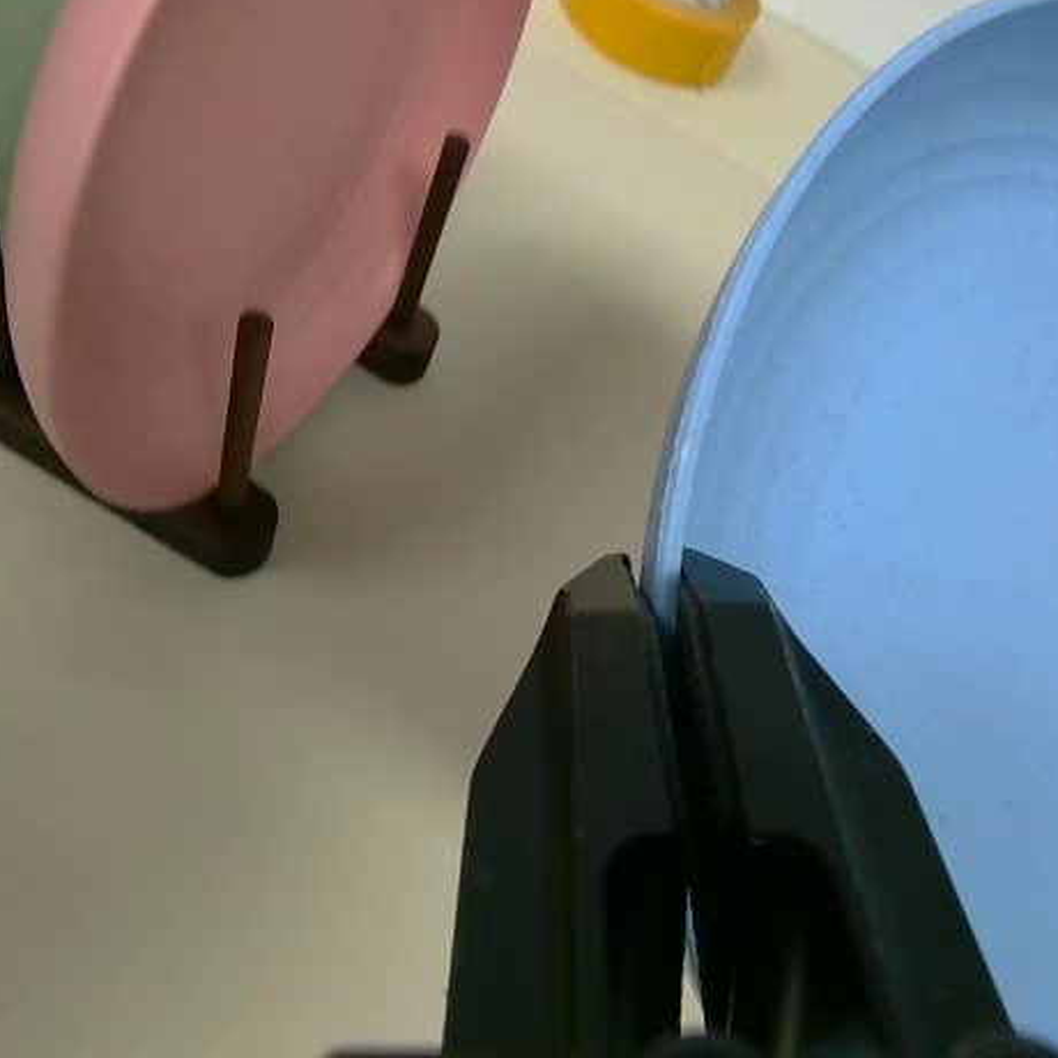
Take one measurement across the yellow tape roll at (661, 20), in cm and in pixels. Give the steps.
Real size ≈ 10.7 cm
Edges: (571, 20), (755, 20)
Size in the image = 755 - 571 = 184 px
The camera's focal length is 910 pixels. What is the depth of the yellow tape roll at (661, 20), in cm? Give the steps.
Distance = focal length × real size / size in the image = 910 × 10.7 / 184 = 52.9 cm
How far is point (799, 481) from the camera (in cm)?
12.6
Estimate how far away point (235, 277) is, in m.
0.24
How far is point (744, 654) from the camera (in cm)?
7.5
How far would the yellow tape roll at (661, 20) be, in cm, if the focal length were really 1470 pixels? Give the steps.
Distance = focal length × real size / size in the image = 1470 × 10.7 / 184 = 85.5 cm
